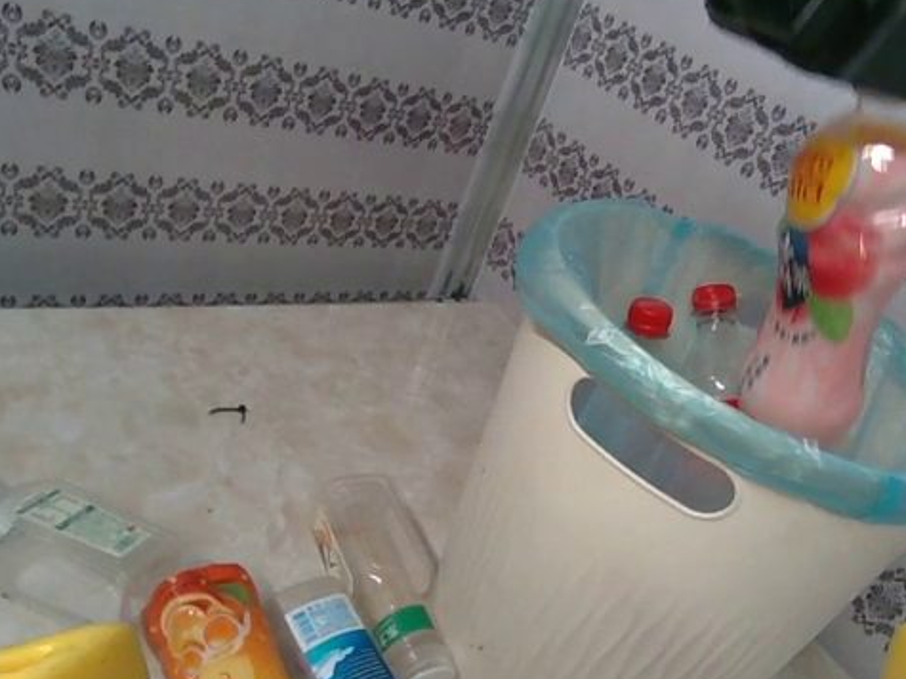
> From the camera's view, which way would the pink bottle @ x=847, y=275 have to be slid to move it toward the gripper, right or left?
Left.
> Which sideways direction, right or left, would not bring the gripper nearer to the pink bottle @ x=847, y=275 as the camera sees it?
Left.
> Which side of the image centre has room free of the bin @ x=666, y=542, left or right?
Left.
